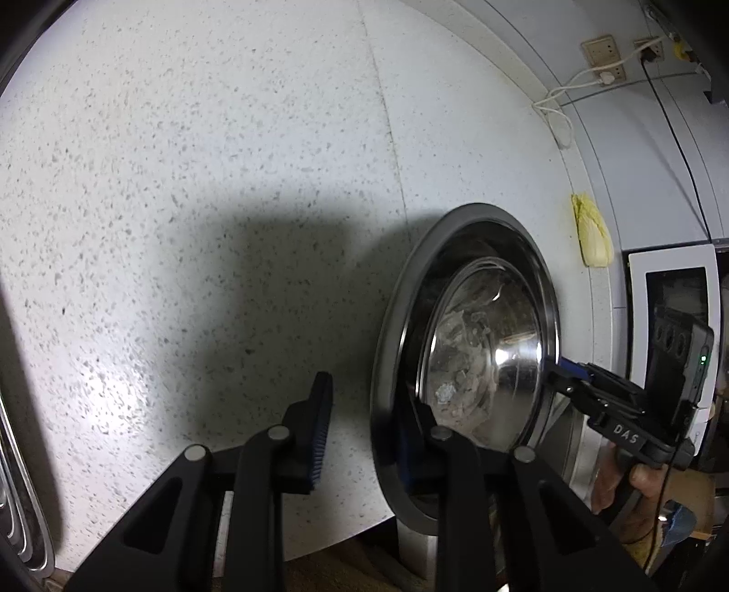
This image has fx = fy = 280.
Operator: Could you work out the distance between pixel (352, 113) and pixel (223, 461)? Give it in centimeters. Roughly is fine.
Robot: 18
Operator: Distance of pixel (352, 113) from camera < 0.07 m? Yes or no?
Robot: no
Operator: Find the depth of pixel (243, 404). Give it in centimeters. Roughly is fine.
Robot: 10
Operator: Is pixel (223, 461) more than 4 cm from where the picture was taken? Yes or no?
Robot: yes
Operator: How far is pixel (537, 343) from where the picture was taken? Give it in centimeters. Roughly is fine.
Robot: 17
